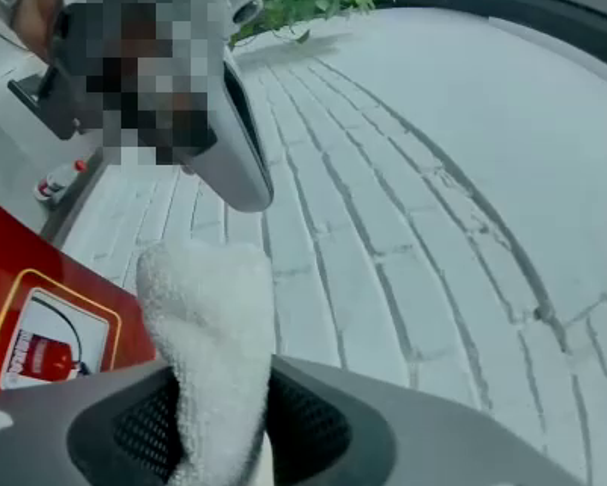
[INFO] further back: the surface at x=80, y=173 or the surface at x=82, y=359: The surface at x=80, y=173.
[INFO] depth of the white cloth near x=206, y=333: 7 centimetres.
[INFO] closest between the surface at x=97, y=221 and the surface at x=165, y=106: The surface at x=165, y=106.
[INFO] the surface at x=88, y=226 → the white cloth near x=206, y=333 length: 62 centimetres.
